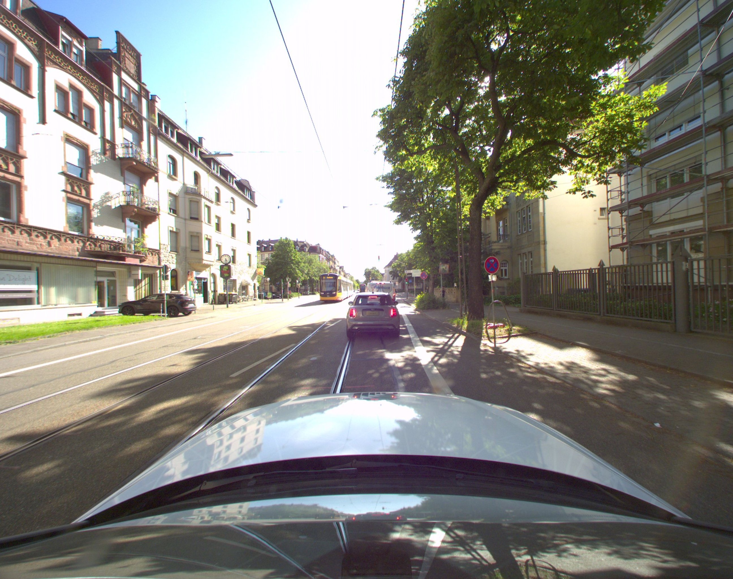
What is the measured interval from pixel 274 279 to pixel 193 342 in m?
55.0

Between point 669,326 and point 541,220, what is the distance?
56.0ft

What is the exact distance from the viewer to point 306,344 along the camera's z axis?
7812 millimetres

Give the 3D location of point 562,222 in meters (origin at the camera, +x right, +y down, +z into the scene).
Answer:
(15.61, -5.31, 22.37)

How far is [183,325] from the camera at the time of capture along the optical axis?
1402 centimetres

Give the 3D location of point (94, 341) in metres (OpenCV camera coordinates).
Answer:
(-9.77, 1.89, 9.67)

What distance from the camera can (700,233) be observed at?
1103 centimetres

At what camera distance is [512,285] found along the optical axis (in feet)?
78.1

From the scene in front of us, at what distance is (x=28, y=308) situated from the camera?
14.2m

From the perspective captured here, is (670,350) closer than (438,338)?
Yes

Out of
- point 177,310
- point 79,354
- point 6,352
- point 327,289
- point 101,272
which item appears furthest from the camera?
point 327,289

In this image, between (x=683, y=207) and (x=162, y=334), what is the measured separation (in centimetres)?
2326

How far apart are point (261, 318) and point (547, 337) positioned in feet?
46.9

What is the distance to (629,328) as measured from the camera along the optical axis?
8.43m

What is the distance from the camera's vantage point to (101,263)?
1817 cm

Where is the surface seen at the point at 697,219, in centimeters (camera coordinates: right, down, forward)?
(1405, -292, 1182)

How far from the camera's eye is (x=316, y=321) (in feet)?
44.3

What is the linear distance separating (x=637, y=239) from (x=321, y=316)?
16552mm

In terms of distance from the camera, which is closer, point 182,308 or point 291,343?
point 291,343

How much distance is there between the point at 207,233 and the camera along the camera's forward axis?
28718 millimetres

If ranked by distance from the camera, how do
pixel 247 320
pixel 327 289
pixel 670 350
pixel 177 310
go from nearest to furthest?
pixel 670 350, pixel 247 320, pixel 177 310, pixel 327 289

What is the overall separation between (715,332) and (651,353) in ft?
10.4

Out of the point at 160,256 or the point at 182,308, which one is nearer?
the point at 182,308
